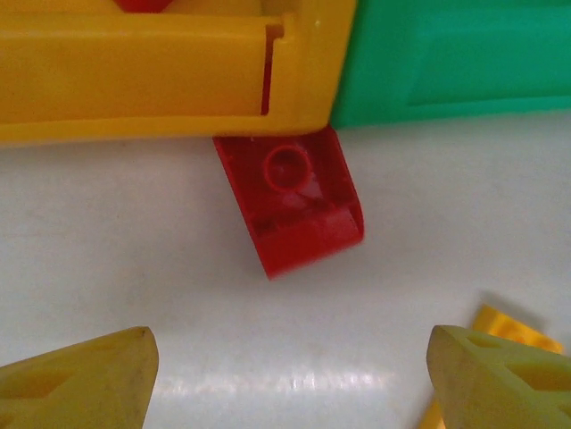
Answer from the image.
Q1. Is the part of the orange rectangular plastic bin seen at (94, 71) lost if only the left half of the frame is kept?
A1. no

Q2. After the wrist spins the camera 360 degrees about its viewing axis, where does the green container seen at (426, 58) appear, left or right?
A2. right

